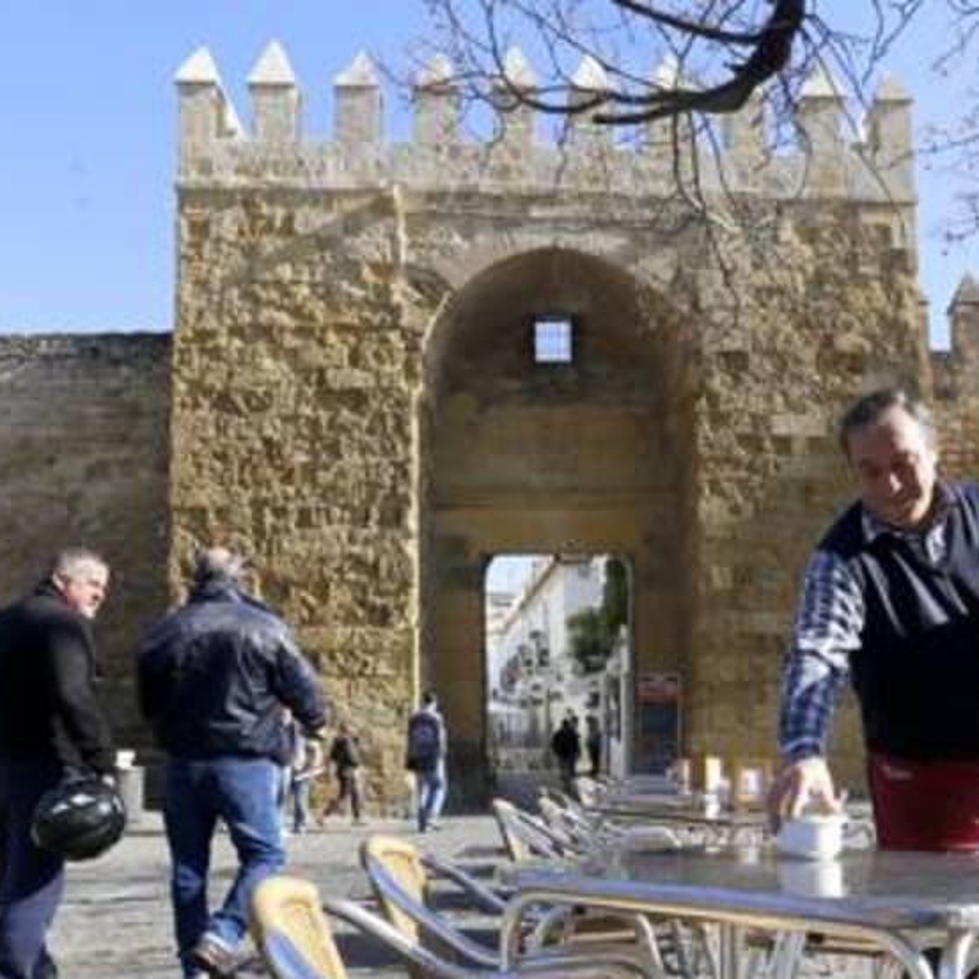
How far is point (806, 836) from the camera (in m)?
2.189
